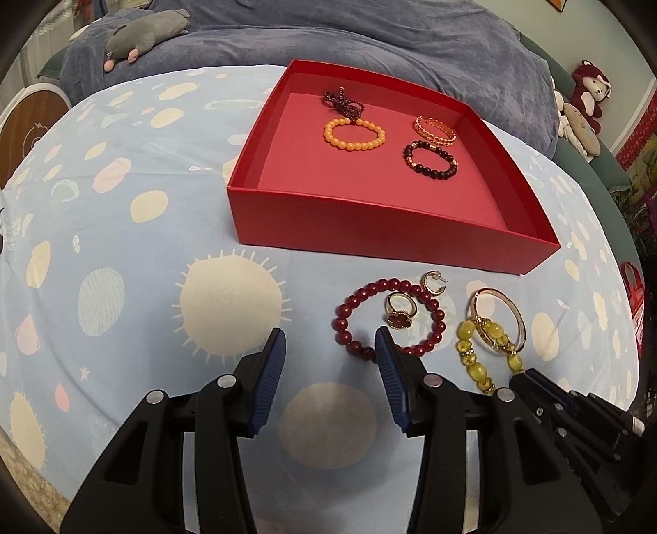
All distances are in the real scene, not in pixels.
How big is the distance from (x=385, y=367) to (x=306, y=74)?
31.2cm

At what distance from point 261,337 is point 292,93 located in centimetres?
28.6

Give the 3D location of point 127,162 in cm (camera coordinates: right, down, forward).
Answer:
(-19.4, -10.1, 17.0)

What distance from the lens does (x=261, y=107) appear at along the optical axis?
0.237 m

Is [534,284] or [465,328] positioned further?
[534,284]

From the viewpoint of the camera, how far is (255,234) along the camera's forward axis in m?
0.140

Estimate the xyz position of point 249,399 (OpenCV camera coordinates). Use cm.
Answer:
(-2.6, 4.3, 7.1)

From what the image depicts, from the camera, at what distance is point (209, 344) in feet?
0.390

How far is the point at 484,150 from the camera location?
23.5 centimetres

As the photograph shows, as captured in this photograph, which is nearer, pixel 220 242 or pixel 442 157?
pixel 220 242

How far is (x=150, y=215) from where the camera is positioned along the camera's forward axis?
14.8 centimetres

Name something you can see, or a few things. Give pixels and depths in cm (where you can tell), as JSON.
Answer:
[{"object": "red box", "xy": [369, 222], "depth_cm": 12.8}, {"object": "grey plush toy", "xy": [143, 35]}, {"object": "gold bangle", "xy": [518, 316]}, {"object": "dark red bead bracelet", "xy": [352, 345]}, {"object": "yellow bead bracelet", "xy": [485, 353]}, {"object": "gold hoop earring", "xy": [431, 283]}]

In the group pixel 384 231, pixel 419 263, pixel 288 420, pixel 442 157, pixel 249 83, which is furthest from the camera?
pixel 249 83

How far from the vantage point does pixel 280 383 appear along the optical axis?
11.7 cm

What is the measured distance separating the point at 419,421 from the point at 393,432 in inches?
2.52

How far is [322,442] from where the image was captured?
0.105 m

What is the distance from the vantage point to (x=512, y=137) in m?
0.375

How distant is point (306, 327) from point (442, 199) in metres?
0.163
